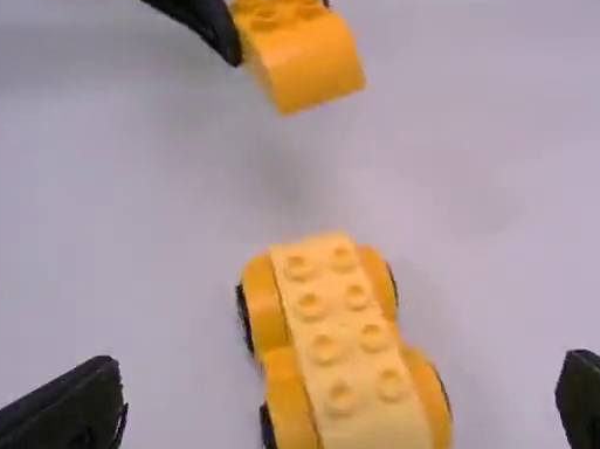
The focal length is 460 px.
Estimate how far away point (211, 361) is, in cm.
17.9
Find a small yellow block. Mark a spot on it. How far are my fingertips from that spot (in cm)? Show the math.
Where the fingertips would meet: pixel (342, 379), depth ~ 9.5 cm
Small yellow block: pixel (297, 45), depth ~ 14.6 cm
Ahead = object depth - fingertip depth = 14.6 - 9.5 = 5.1 cm
Right of the fingertips ~ -1.4 cm
Down from the fingertips ~ -8.8 cm
Distance = sqrt(ahead**2 + right**2 + down**2) = sqrt(5.1**2 + (-1.4)**2 + (-8.8)**2) = 10.3 cm
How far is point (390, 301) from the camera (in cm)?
17.1
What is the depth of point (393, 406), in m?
0.14
